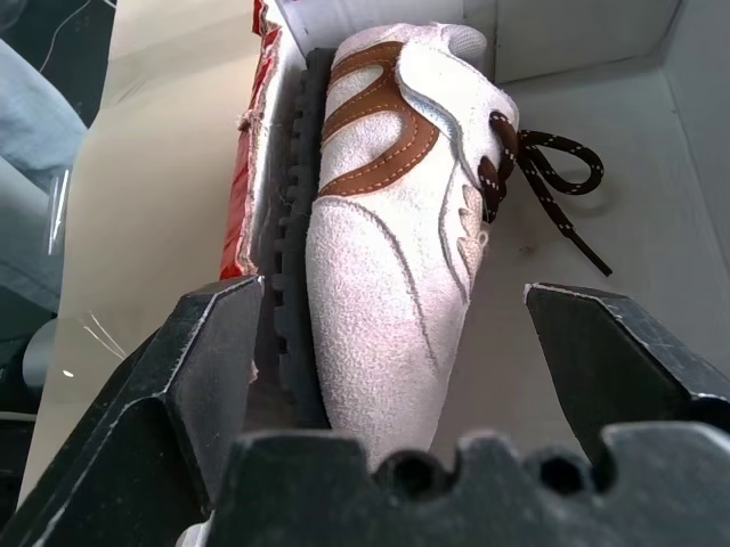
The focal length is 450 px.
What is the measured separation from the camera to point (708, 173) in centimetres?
16.2

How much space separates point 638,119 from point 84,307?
0.877 feet

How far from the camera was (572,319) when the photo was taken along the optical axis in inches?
3.32

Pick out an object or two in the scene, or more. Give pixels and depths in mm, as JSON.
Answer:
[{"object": "shoes", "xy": [399, 228], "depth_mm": 115}]

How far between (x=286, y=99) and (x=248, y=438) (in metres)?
0.122

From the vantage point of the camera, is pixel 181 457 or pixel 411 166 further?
pixel 411 166

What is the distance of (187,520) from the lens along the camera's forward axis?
0.214 feet

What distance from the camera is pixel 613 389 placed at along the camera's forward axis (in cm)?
7.3

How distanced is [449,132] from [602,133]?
0.294ft

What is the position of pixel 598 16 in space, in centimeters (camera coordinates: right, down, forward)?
(9.3, -10.1, 17.4)

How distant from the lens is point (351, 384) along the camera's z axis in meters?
0.098

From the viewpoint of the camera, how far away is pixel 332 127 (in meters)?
0.138

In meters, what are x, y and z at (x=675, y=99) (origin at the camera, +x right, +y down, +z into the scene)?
(0.127, -0.070, 0.179)

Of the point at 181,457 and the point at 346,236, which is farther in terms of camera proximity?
the point at 346,236

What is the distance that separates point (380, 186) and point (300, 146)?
0.034 meters

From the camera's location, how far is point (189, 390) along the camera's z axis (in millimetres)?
63

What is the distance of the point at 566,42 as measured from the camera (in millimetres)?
184

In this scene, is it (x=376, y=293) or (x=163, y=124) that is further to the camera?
(x=163, y=124)
